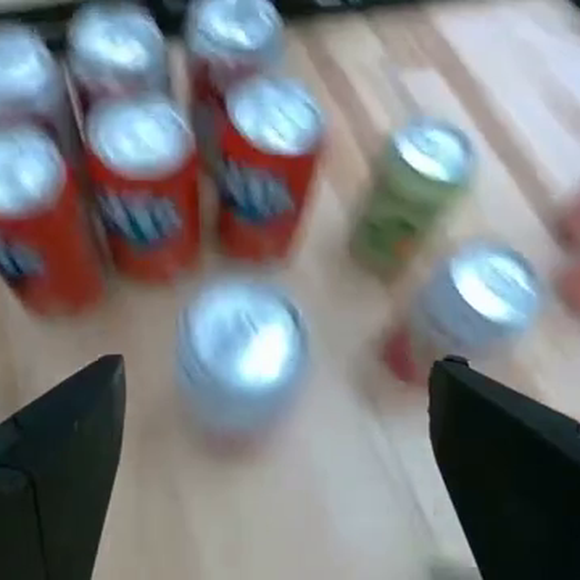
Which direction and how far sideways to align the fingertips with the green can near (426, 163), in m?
0.121m right

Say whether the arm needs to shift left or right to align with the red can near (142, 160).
Left

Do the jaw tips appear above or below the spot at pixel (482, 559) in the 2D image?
Above

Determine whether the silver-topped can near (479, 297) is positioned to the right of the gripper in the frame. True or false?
True

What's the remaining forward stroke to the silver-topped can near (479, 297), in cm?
Roughly 18.0cm

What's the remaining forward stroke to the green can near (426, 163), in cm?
Roughly 27.1cm

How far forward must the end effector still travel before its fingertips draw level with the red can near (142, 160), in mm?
Roughly 203mm

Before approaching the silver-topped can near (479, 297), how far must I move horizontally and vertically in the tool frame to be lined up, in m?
0.128m right, 0.051m down

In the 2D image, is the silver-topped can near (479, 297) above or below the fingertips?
Above

